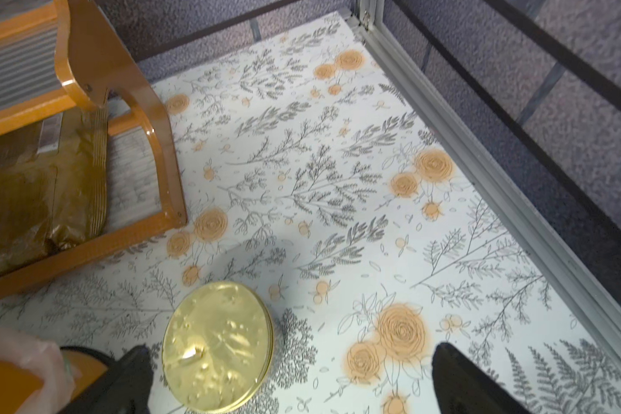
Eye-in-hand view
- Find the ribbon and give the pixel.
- Not in the image
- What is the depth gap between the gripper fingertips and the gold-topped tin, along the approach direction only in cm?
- About 7.9 cm
